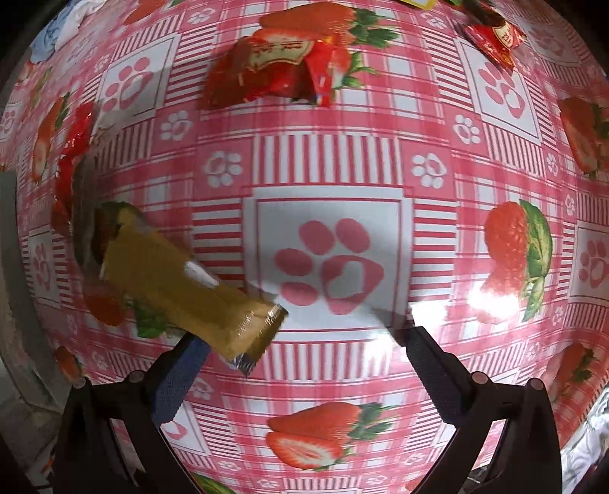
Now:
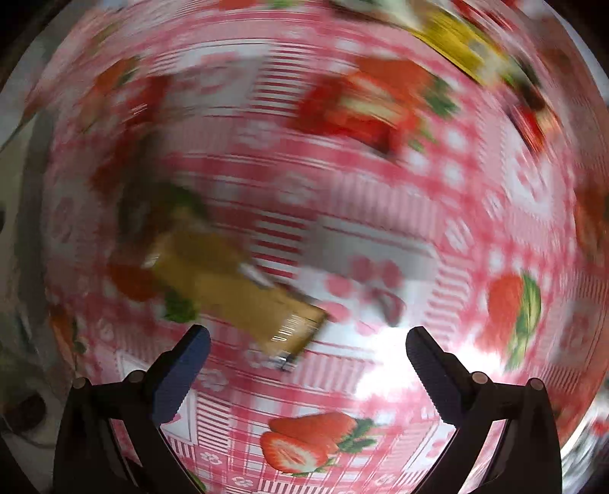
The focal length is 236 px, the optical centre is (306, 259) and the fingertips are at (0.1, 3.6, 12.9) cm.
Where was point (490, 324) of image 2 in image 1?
[494, 269]
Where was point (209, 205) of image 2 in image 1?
[145, 212]
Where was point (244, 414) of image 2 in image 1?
[241, 418]
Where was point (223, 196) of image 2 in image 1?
[156, 199]
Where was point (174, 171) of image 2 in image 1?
[111, 190]
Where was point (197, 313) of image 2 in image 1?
[165, 324]
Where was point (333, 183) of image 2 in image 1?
[261, 149]
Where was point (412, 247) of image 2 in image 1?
[374, 197]
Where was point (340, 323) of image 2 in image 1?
[308, 305]
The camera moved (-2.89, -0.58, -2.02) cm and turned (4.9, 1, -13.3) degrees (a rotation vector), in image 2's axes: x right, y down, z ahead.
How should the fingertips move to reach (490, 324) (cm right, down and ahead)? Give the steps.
In image 1: (494, 269)
Lens distortion: too large to triangulate
Depth ≈ 14.1 cm
Right of the camera ≈ 14.7 cm
Down from the camera ≈ 5.2 cm
From the fingertips = (right, down, depth) − fingertips = (14.7, 5.2, 14.1) − (0.1, 3.6, 12.9) = (14.6, 1.6, 1.2) cm
Between the fingers? no
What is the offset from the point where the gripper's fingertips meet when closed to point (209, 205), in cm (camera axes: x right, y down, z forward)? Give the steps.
In image 1: (145, 212)
Lens distortion: too large to triangulate
Depth ≈ 13.9 cm
Right of the camera ≈ -6.2 cm
Down from the camera ≈ -3.5 cm
From the fingertips = (right, down, depth) − fingertips = (-6.2, -3.5, 13.9) − (0.1, 3.6, 12.9) = (-6.3, -7.1, 1.0) cm
Between the fingers? no
